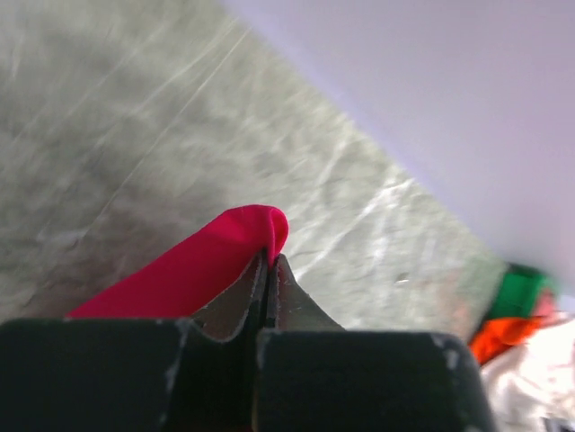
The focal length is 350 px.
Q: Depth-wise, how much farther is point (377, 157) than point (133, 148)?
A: about 12.4 cm
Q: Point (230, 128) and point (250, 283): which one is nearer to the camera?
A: point (250, 283)
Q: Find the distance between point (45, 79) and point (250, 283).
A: about 10.4 cm
